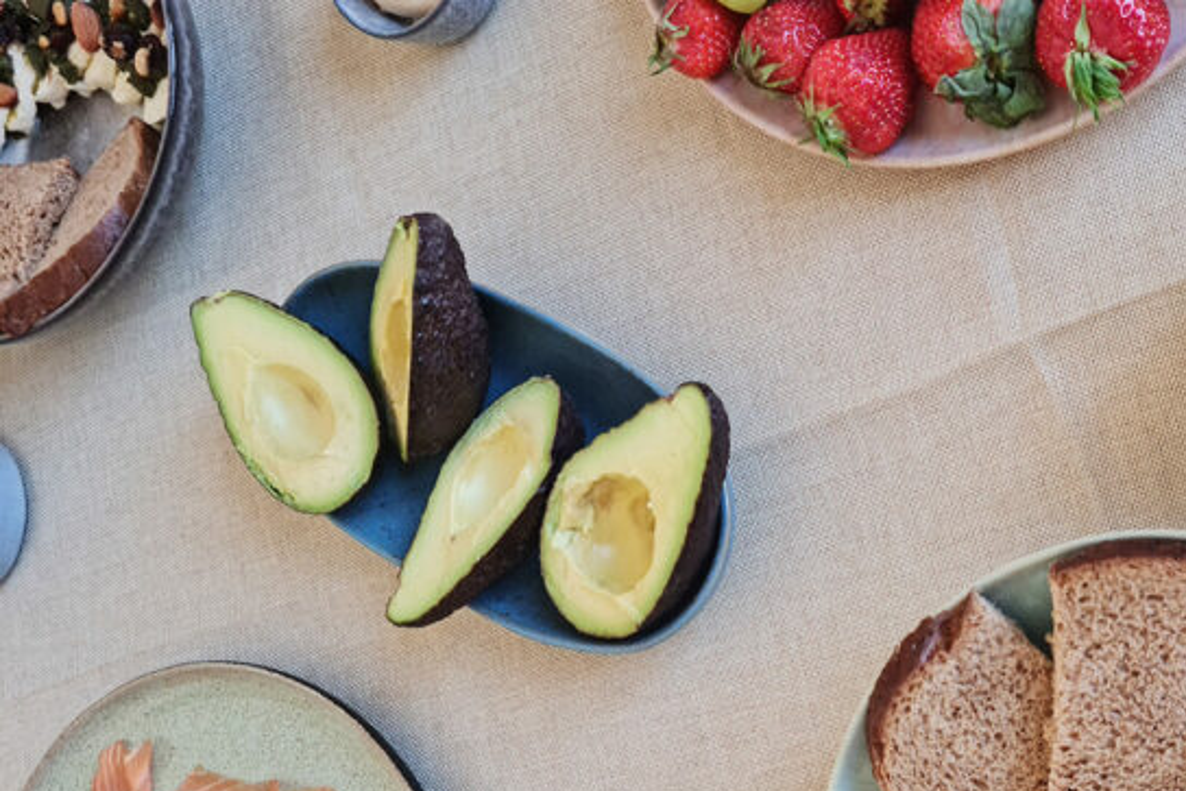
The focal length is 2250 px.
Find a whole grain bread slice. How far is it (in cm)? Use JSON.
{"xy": [973, 752], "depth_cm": 70.3}
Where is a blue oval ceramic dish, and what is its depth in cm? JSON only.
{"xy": [511, 367], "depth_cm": 76.1}
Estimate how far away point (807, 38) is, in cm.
71.6
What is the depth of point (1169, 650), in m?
0.69
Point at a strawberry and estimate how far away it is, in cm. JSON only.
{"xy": [860, 92], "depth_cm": 70.3}
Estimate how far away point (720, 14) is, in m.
0.73
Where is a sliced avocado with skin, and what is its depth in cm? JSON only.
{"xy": [637, 515], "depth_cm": 71.8}
